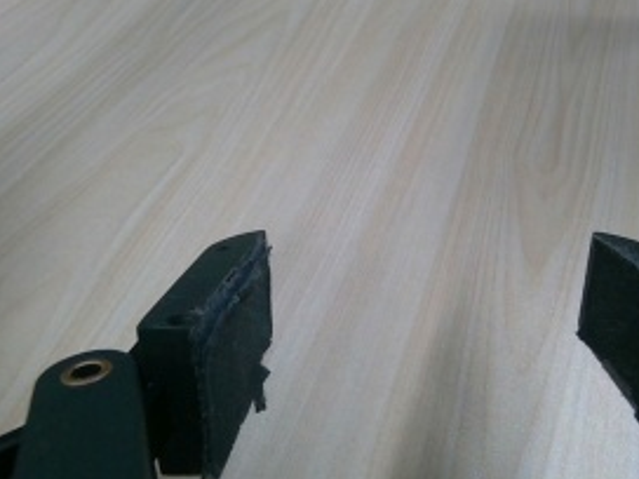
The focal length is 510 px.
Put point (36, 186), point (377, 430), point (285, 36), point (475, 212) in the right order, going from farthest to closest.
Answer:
1. point (285, 36)
2. point (36, 186)
3. point (475, 212)
4. point (377, 430)

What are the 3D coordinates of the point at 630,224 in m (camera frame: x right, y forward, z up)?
(0.125, 0.191, 0.006)

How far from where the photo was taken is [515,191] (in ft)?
0.681

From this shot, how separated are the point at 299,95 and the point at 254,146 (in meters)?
0.042

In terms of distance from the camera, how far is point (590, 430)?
5.77 inches

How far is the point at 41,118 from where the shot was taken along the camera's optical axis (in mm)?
265

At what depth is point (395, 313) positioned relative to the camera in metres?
0.179

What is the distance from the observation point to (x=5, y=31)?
0.321 meters

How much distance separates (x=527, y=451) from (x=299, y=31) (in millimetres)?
249

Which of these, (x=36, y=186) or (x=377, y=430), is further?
(x=36, y=186)

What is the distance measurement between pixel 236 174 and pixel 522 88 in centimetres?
14.9

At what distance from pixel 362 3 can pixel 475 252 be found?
196 millimetres

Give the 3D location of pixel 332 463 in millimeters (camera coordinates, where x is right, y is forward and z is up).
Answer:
(4, 151, -66)

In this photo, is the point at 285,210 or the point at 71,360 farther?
the point at 285,210

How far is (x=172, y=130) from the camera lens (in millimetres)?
251

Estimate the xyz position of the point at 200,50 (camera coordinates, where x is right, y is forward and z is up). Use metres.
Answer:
(-0.065, 0.292, 0.105)

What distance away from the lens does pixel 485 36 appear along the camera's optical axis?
0.279 meters

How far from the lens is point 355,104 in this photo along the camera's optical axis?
0.827 feet

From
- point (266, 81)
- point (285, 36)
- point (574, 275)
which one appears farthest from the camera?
point (285, 36)

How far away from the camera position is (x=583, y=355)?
161 mm

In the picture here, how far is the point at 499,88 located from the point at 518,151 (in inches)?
1.87

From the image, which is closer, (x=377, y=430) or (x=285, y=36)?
(x=377, y=430)

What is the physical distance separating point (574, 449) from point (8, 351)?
0.616ft
